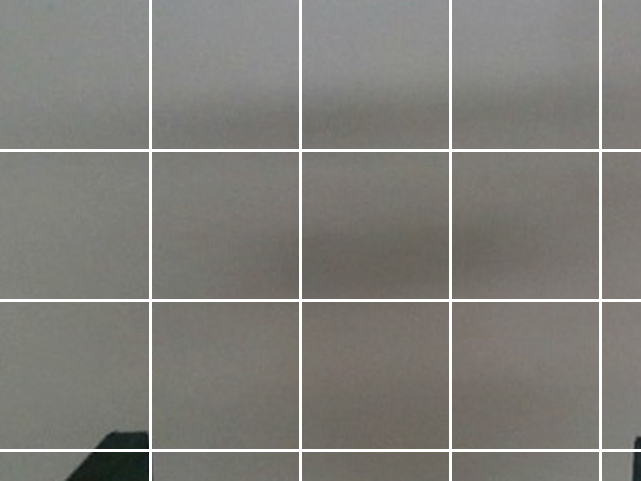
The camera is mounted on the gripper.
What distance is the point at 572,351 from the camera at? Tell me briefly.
About 22.1 inches from the camera.

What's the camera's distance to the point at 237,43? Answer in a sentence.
The point at 237,43 sits about 20.0 inches away.

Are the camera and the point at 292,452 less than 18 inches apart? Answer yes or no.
no

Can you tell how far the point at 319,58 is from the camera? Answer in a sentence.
The camera is 20.0 inches from the point at 319,58.

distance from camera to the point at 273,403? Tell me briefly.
23.2 inches from the camera.

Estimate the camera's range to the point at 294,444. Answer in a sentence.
I'd say 23.6 inches.

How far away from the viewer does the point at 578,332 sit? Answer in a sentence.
Its depth is about 21.9 inches.

